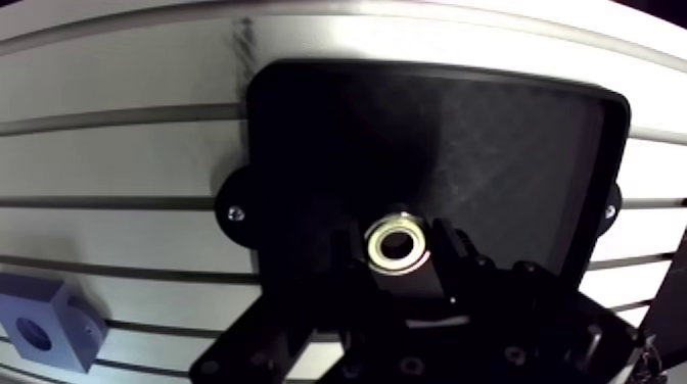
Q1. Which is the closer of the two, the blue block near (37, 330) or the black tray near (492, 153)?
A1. Between the blue block near (37, 330) and the black tray near (492, 153), the one that comes first in depth is the black tray.

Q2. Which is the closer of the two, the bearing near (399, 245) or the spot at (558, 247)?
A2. Between the bearing near (399, 245) and the spot at (558, 247), the one that comes first in depth is the bearing near (399, 245).

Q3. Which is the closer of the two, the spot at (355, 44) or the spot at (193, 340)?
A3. Between the spot at (355, 44) and the spot at (193, 340), the one that comes first in depth is the spot at (355, 44).

